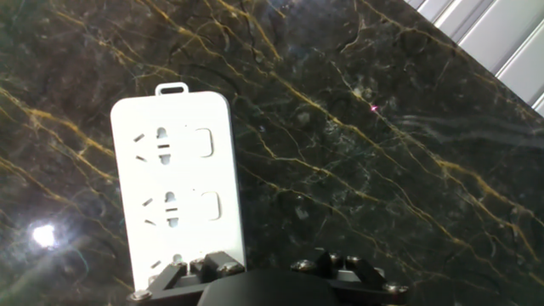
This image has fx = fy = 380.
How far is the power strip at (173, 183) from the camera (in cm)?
23.9
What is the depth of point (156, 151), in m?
0.25
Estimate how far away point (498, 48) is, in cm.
28.7
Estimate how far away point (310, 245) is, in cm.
29.0
